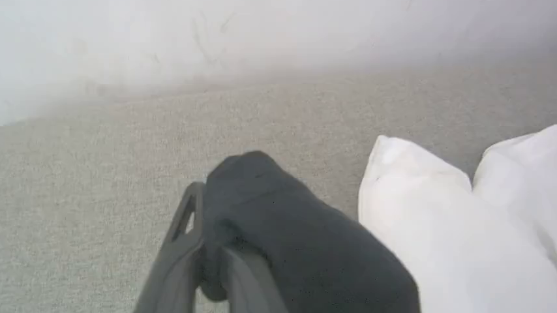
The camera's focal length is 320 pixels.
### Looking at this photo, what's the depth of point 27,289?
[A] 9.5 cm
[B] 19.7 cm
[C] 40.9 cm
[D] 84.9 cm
[B] 19.7 cm

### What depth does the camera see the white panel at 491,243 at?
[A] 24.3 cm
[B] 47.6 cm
[A] 24.3 cm

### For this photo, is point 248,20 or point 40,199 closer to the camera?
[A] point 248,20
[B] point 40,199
[B] point 40,199

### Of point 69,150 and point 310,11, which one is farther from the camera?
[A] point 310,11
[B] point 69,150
[A] point 310,11

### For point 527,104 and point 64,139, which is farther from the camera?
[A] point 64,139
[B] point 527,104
[B] point 527,104

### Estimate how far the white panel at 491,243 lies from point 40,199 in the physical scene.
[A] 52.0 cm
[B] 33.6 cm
[B] 33.6 cm

